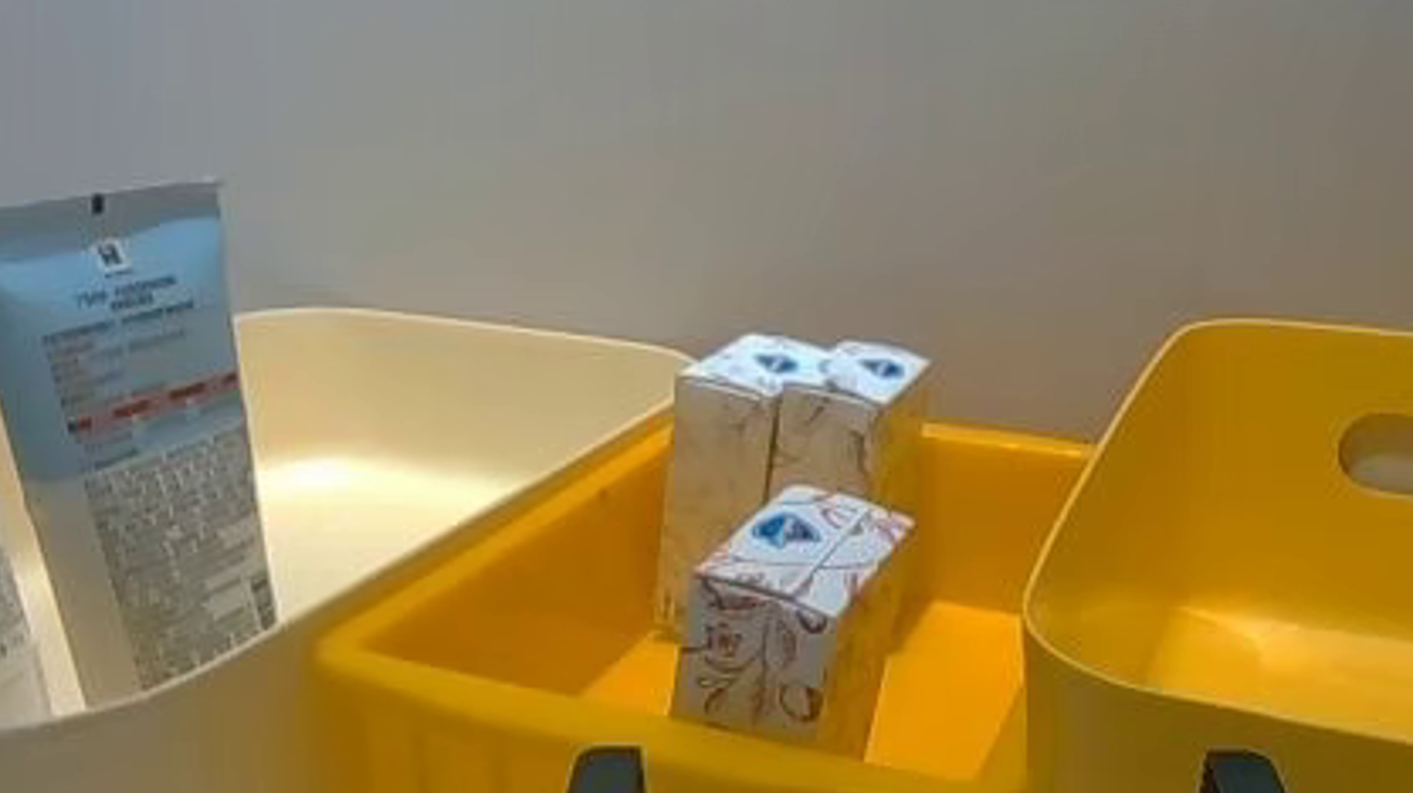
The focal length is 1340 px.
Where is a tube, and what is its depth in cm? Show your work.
Location: (96, 289)
Opposite edges: (17, 460), (245, 427)
Size in pixels = √((245 - 17)² + (460 - 427)²) = 230 px
True size ≈ 5.8 cm
Depth = focal length × true size / size in pixels = 1340 × 5.8 / 230 = 33.8 cm
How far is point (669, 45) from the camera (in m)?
0.53
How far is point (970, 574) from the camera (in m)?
0.51
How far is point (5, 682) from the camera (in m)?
0.40
